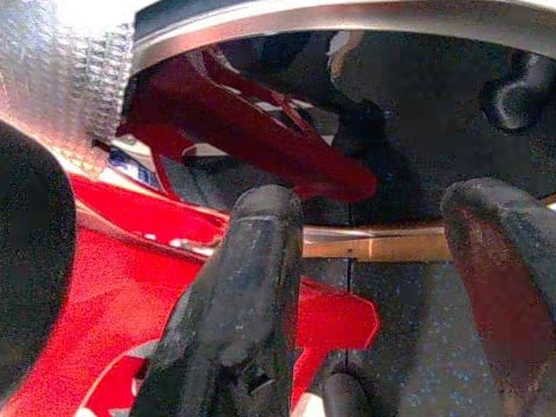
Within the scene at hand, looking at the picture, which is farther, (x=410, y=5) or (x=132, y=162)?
(x=132, y=162)

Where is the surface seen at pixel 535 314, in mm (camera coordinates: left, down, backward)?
(-35, 15, -62)

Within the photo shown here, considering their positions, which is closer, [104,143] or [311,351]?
[104,143]

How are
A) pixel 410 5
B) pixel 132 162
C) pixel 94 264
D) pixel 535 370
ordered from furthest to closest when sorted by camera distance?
pixel 132 162, pixel 94 264, pixel 410 5, pixel 535 370

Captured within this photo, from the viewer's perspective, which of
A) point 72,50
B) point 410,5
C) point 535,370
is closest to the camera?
point 535,370

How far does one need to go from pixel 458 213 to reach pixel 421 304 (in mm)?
550

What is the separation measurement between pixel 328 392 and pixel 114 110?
0.540 meters

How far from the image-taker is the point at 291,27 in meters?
0.219

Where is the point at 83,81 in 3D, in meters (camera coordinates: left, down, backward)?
(0.108, -0.071, -0.262)

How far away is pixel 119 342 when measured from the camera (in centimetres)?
33.8

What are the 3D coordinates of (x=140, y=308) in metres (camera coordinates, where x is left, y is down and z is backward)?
(0.098, 0.071, -0.343)

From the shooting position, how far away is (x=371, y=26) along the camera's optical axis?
0.207 m

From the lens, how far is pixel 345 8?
200 millimetres

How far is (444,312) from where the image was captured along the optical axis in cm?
58.5

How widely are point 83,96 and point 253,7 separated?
0.393ft

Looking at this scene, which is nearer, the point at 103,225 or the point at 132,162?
the point at 103,225

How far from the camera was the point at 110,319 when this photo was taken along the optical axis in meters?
0.329

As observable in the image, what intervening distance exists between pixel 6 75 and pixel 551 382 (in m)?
0.297

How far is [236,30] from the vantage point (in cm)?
22.8

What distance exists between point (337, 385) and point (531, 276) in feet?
2.128

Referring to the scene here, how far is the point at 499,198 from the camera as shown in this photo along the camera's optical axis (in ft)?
0.256

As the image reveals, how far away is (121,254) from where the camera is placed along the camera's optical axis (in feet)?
1.107

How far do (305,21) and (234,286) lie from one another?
18.0cm
